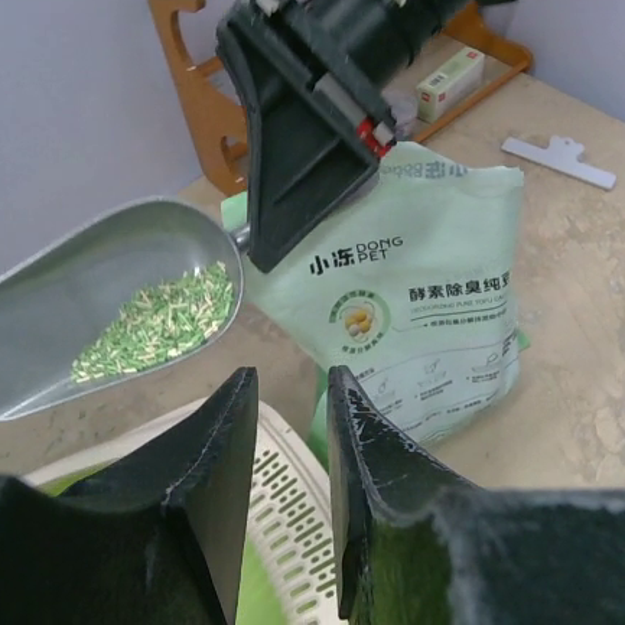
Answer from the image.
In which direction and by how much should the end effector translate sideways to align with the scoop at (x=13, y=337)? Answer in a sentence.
Compared with the fingertips, the scoop at (x=13, y=337) sits off to the side by 136 millimeters left.

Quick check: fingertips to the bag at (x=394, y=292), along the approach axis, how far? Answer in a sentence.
Moving straight along its axis, the tool tip reaches the level of the bag at (x=394, y=292) after 188 millimeters.

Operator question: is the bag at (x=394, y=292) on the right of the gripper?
yes

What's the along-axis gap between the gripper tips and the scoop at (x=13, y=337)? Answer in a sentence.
For the fingertips to be even with the scoop at (x=13, y=337), the arm must advance 76 millimeters.

